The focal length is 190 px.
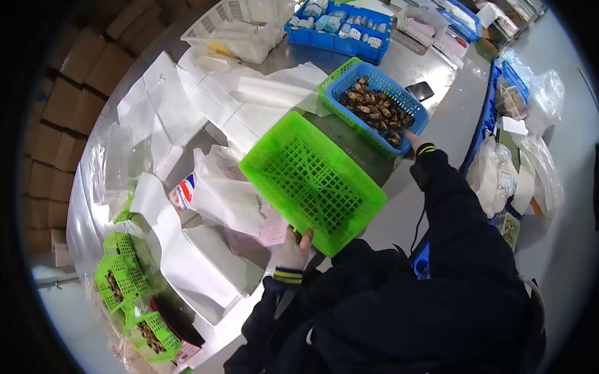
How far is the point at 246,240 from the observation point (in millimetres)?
599

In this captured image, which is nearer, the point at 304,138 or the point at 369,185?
the point at 369,185

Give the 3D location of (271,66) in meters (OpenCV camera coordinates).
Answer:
(-0.126, -0.499, 0.684)

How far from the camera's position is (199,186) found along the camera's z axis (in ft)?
1.888

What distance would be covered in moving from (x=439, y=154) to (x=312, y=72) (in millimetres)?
540

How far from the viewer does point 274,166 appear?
0.581 m

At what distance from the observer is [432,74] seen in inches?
24.44

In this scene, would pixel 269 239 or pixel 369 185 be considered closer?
pixel 369 185

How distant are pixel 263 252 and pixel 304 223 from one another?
0.608 feet

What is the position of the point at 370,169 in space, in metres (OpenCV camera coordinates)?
(0.237, -0.057, 0.613)

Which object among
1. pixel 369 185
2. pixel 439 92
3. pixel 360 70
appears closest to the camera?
pixel 369 185

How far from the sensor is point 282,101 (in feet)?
1.929

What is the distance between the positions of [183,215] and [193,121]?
1.189ft

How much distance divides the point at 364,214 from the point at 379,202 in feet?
0.181

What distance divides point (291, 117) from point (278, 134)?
58 millimetres

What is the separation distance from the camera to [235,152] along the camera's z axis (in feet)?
2.014

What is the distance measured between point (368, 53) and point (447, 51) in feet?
1.886

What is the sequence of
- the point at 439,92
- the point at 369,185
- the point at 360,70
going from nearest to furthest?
the point at 369,185
the point at 360,70
the point at 439,92

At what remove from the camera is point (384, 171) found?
61.2 centimetres

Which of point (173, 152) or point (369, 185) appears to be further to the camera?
point (173, 152)

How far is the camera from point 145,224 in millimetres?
644

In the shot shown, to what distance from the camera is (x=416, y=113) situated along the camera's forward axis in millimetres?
545

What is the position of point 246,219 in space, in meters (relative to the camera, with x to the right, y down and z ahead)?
(-0.167, 0.102, 0.587)
